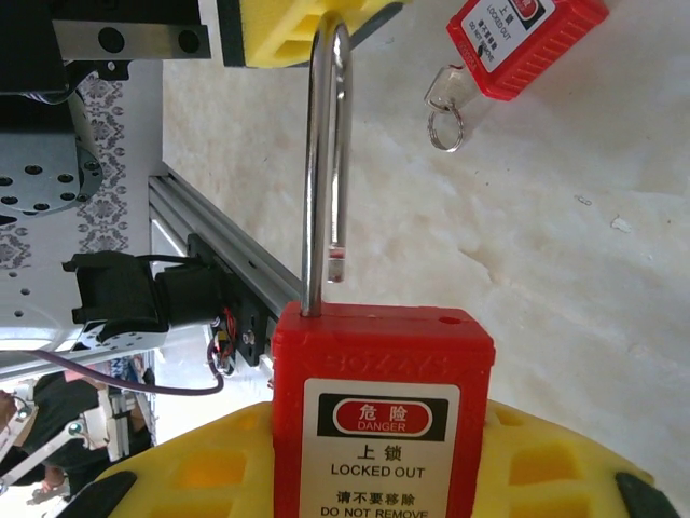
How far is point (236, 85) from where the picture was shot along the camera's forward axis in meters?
0.39

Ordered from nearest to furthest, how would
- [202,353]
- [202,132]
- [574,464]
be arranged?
[574,464]
[202,132]
[202,353]

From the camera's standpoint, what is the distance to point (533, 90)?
0.17 m

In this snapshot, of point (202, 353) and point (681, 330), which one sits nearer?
point (681, 330)

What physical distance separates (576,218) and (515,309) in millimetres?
48

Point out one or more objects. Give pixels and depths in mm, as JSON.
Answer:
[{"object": "red safety padlock", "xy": [381, 420], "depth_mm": 75}, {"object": "steel shackle", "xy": [327, 161], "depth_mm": 81}, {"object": "key", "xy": [440, 86], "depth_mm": 209}]

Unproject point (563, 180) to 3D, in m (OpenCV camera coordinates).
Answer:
(0.087, -0.033, 0.168)

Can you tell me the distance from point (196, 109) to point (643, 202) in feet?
1.48

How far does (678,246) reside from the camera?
0.462ft

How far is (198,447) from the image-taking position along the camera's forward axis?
0.234 feet

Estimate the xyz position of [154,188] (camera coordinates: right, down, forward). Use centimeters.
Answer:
(-29.7, -11.7, 65.9)

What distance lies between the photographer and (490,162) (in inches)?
7.60

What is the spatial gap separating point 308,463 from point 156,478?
0.03 m

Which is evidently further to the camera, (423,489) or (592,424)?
(592,424)

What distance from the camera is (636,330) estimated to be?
0.15 metres

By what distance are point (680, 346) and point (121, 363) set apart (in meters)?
1.00

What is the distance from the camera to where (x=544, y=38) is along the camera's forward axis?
148 mm

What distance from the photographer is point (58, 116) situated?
0.579 feet
